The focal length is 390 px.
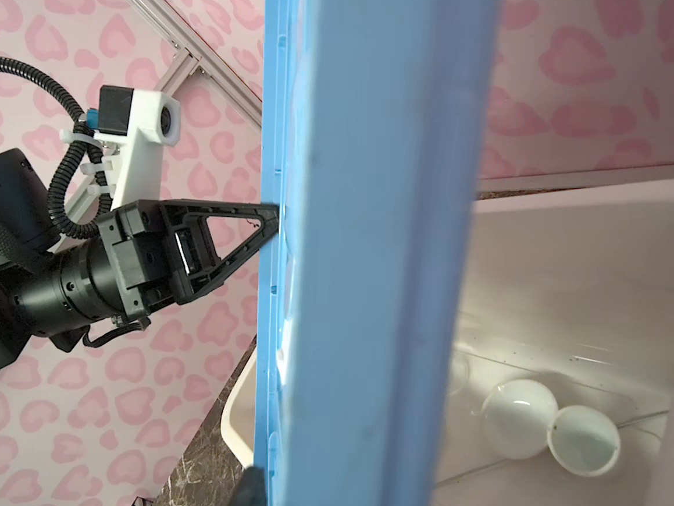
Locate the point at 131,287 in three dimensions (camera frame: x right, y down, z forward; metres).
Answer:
(-0.130, 0.021, 0.235)

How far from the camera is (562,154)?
1.585ft

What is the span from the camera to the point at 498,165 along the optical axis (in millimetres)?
556

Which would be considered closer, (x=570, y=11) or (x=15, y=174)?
(x=15, y=174)

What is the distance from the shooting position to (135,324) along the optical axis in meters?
0.292

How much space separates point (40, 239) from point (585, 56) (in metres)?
0.474

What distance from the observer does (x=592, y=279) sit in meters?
0.286

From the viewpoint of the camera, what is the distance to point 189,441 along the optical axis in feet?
2.616

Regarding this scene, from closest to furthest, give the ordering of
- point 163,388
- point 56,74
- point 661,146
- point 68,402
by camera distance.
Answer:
1. point 661,146
2. point 56,74
3. point 68,402
4. point 163,388

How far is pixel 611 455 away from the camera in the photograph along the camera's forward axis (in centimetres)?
26.8

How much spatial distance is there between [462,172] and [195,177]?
2.580ft

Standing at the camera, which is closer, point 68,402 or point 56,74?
point 56,74

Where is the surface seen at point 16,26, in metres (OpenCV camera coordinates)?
(-0.511, -0.337, 0.590)

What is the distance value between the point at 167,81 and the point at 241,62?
0.137 metres

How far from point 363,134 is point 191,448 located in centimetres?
80.6

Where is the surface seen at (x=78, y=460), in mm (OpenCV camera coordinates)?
(-487, 365, 688)

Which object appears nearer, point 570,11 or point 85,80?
point 570,11

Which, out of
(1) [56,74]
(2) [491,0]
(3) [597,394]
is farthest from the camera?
(1) [56,74]

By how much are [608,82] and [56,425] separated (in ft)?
3.031

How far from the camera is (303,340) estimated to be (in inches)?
1.80

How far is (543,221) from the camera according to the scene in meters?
0.264

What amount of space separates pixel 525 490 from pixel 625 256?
0.190 m

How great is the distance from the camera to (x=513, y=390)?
358 mm
